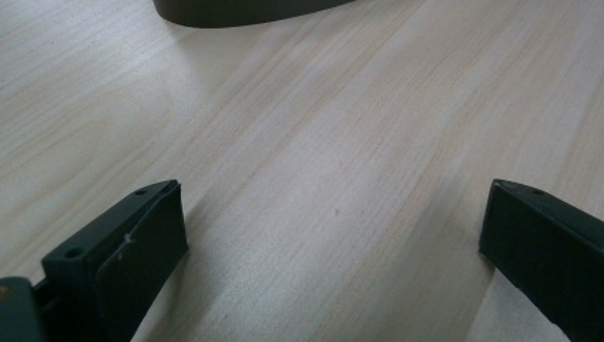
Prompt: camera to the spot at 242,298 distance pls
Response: The estimated depth of the spot at 242,298 from the camera is 101 mm.

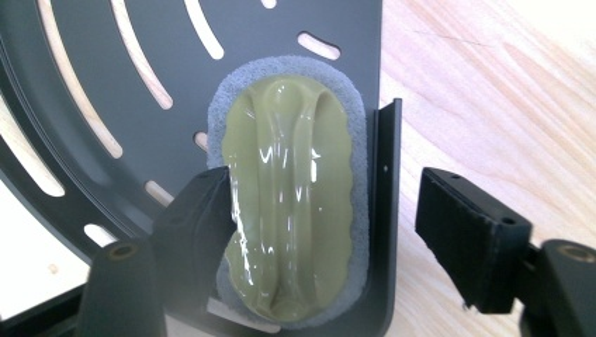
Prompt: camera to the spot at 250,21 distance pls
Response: The estimated depth of the spot at 250,21 from the camera is 171 mm.

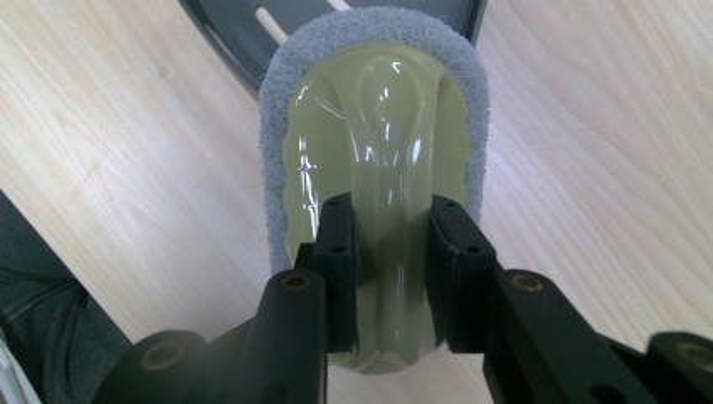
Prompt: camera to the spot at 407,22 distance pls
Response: The estimated depth of the spot at 407,22 from the camera is 111 mm.

